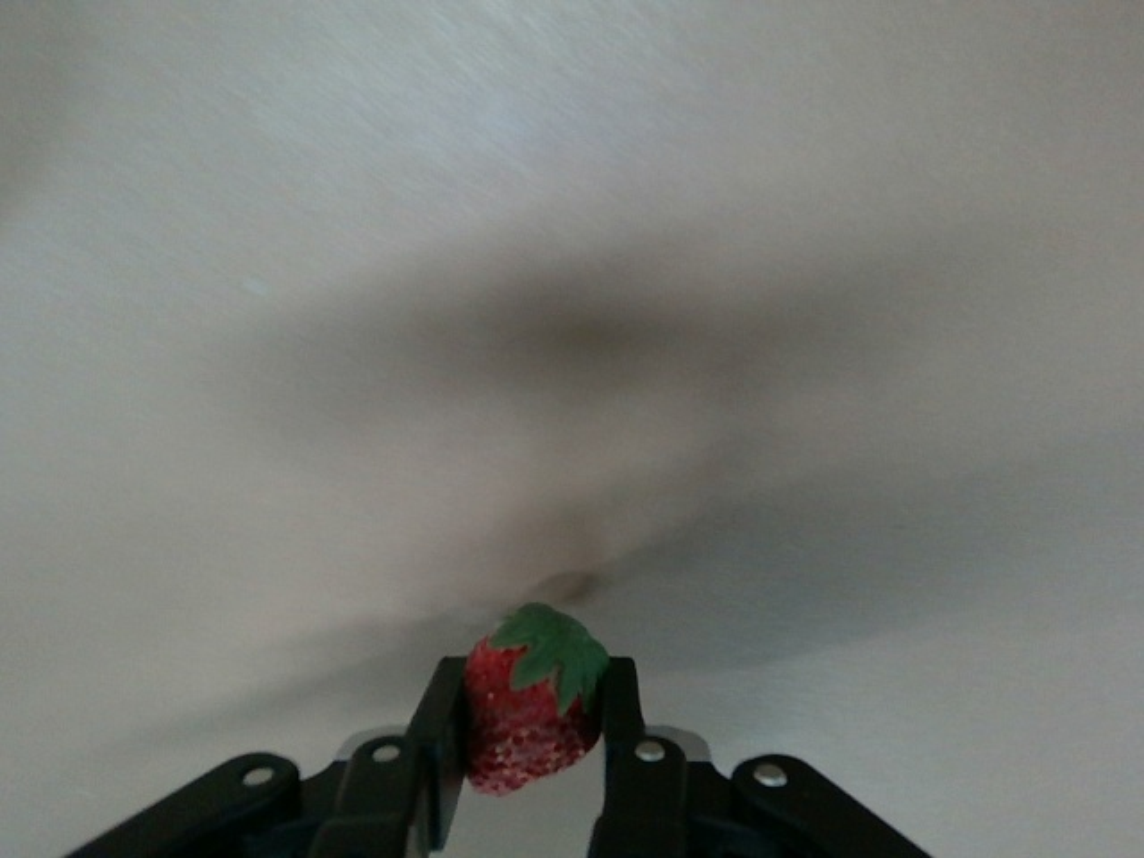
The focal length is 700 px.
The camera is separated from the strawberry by 13.6 centimetres.
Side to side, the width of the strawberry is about 2.6 centimetres.
